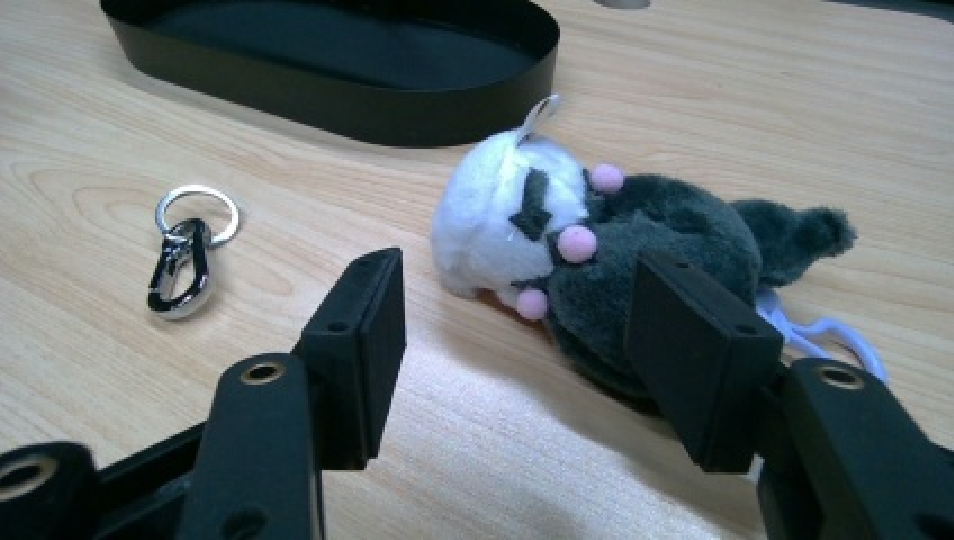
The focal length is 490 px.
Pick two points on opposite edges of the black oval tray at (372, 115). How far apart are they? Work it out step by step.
Actual span ~ 24.2 cm
Opposite edges: (145, 74), (554, 74)
Span in pixels = 554 - 145 = 409 px
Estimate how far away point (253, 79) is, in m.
0.25
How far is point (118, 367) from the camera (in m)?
0.15
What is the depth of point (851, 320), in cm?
17.3
